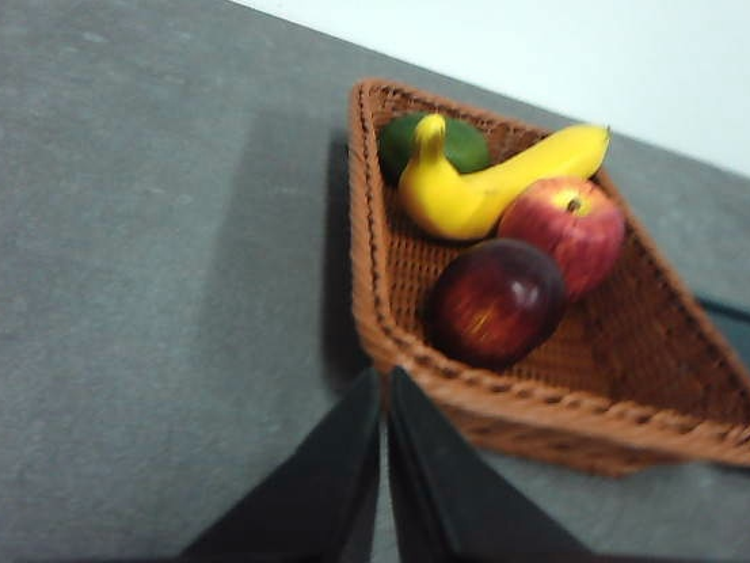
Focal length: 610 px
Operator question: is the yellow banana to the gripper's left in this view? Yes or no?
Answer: no
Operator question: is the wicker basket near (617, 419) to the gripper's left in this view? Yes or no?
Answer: no
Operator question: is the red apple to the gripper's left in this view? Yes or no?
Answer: no
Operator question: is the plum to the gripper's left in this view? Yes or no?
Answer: no
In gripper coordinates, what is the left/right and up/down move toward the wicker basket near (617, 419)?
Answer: 9.4 cm right, then 8.7 cm down
